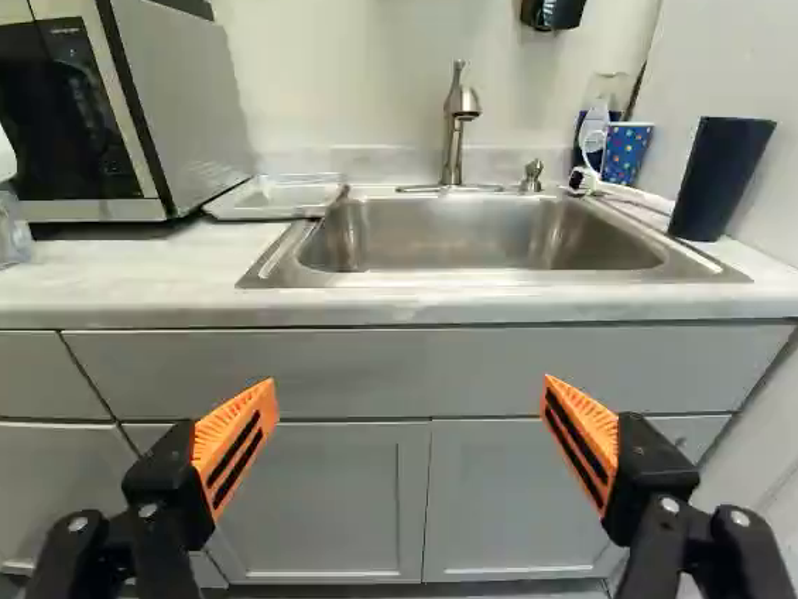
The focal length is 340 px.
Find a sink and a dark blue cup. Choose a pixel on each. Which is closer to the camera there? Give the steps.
Sink: pixel (479, 235), depth ~ 80.9 cm
Dark blue cup: pixel (721, 177), depth ~ 46.8 cm
Compare the depths: 46.8 < 80.9
Closer to the camera: dark blue cup
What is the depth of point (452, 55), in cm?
76.6
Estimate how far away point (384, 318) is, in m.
0.395
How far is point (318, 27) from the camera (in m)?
0.729
